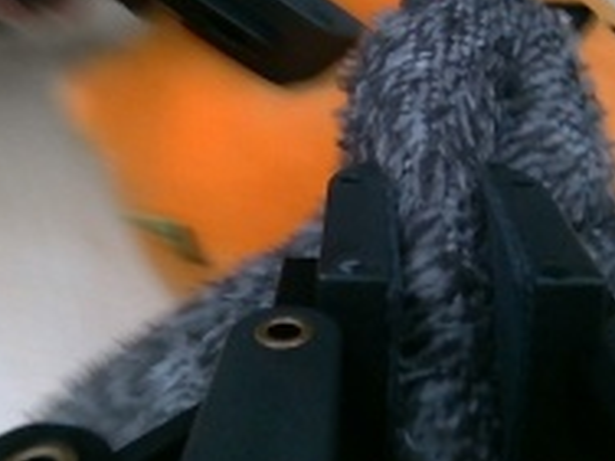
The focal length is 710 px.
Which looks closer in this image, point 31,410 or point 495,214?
point 495,214

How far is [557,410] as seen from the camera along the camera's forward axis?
0.074 metres

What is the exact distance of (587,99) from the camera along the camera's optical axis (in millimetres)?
112

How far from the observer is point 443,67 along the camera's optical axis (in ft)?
0.334

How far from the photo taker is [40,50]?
267 mm

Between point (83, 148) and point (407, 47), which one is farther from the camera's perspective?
point (83, 148)

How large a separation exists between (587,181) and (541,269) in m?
0.037

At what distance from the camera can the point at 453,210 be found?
0.091 meters

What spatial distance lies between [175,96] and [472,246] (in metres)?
0.074

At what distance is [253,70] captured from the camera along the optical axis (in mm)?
142

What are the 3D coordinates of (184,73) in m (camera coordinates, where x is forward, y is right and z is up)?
(0.142, -0.024, 0.032)

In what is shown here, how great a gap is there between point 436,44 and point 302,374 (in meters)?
0.062

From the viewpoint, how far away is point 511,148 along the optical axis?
3.97 inches

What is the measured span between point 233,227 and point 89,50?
172 mm

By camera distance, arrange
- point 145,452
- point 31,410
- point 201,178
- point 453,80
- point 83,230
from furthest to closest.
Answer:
1. point 83,230
2. point 31,410
3. point 201,178
4. point 453,80
5. point 145,452

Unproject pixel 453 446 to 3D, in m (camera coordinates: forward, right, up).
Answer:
(0.080, 0.016, -0.024)

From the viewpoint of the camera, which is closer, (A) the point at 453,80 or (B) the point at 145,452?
(B) the point at 145,452

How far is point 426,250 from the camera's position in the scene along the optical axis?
8.8 cm

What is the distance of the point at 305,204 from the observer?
0.118 m

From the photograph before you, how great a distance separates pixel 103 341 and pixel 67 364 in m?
0.011

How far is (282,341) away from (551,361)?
2.7cm

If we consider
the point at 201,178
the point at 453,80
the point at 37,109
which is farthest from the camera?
the point at 37,109

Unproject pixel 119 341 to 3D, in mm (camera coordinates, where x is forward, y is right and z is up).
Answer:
(202, -51, -30)
